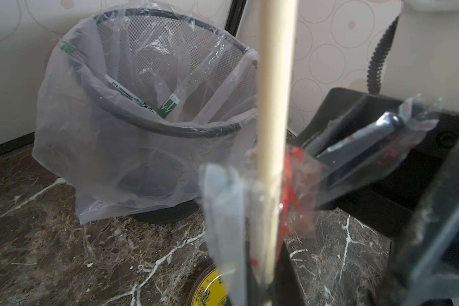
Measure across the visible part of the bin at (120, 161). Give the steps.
Real span ≈ 33.5 cm
Edge pixels: (142, 221), (147, 0)
Span in pixels = sqrt((147 - 142)^2 + (221 - 0)^2) = 221 px
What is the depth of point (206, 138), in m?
0.23
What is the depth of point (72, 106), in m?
0.21
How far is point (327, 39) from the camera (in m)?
0.60
